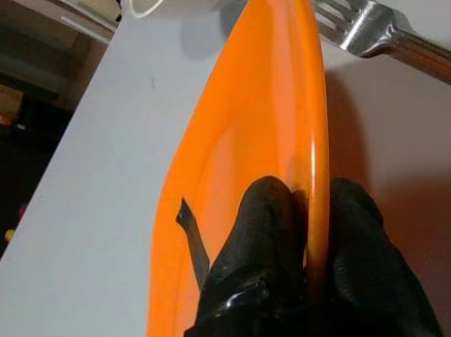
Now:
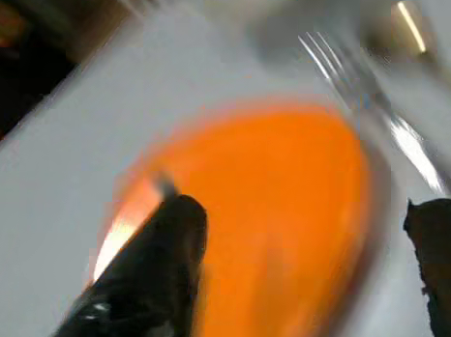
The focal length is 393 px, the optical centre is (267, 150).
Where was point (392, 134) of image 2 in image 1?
moved
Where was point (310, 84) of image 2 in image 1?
hidden
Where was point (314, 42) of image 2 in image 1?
hidden
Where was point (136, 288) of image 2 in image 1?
on the gripper
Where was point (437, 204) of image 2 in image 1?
on the gripper
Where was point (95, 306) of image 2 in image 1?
on the gripper
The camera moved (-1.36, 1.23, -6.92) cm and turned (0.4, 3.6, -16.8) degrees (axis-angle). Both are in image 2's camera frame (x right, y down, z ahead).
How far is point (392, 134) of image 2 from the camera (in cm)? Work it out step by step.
In image 1: it moved, so can't triangulate
Estimated depth ≈ 21.1 cm
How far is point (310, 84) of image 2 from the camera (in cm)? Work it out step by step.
In image 1: hidden, so can't triangulate
Estimated depth ≈ 26.7 cm
